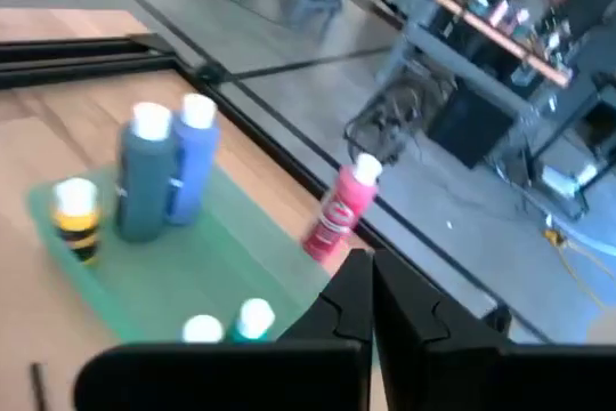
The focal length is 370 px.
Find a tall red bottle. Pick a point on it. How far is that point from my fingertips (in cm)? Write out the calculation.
Where the fingertips would meet: pixel (374, 266), depth ≈ 10.9 cm
Tall red bottle: pixel (348, 199), depth ≈ 42.8 cm
Forward = object depth − fingertip depth = 42.8 − 10.9 = 31.9 cm
Right of the fingertips ≈ 0.2 cm
Down from the fingertips ≈ -2.3 cm
Total distance = √(forward² + right² + down²) = √(31.9² + 0.2² + (-2.3)²) = 32.0 cm
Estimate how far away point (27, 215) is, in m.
0.382
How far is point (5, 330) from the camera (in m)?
0.310
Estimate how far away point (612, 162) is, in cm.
306.6
